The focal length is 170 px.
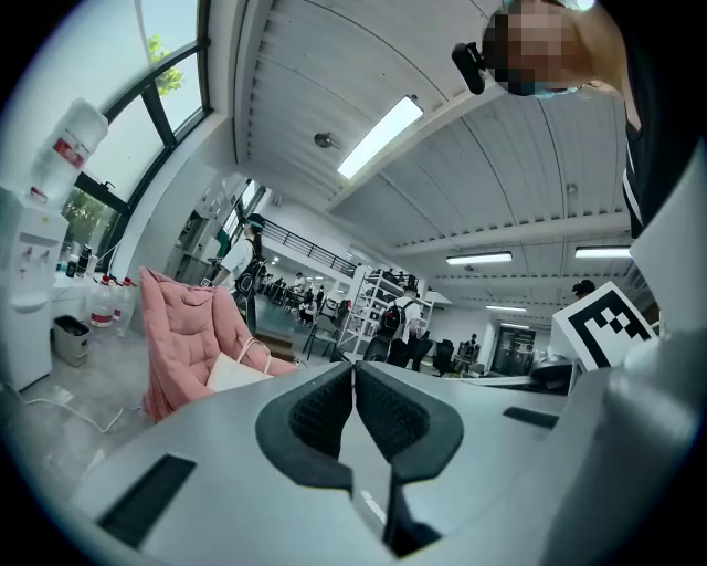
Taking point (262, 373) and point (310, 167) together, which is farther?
point (310, 167)

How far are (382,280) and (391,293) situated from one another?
0.502 m

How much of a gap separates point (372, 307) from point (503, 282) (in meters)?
3.378

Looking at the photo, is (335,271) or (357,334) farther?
(335,271)

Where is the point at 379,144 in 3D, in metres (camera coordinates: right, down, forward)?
(0.263, -1.298, 1.329)

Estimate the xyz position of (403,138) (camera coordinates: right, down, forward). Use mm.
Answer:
(529, -1450, 1373)

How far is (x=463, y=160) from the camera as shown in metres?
1.430

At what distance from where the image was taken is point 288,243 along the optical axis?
4848mm

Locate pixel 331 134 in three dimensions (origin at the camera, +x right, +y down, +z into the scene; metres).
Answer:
(-0.242, -1.800, 1.671)

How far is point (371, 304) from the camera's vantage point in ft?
10.374

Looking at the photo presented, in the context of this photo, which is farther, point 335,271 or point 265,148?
point 335,271

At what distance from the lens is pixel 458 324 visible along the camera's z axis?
16.123ft

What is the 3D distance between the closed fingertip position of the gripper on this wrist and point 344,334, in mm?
3578

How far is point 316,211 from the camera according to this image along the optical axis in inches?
124.30

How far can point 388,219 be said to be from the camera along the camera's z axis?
3070mm

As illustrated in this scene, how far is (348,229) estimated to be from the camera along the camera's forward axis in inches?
135.93

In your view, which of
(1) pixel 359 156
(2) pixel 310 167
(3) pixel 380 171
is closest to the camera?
(1) pixel 359 156

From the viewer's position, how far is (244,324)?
0.937 meters

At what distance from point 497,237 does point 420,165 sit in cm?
167.5

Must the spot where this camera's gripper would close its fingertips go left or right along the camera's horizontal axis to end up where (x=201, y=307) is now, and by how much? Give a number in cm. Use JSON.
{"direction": "left", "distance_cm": 77.9}

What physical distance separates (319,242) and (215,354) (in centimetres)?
472.2

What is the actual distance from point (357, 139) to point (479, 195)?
170.0 centimetres

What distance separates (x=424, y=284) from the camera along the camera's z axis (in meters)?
4.339

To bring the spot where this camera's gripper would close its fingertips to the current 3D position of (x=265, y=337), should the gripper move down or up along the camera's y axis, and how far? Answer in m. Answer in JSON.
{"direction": "down", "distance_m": 0.857}

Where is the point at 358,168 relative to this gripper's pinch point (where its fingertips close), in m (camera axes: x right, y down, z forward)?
(0.069, -1.334, 1.597)

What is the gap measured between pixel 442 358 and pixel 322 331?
3.396 m

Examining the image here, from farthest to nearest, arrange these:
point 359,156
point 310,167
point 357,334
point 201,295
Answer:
point 357,334, point 310,167, point 359,156, point 201,295
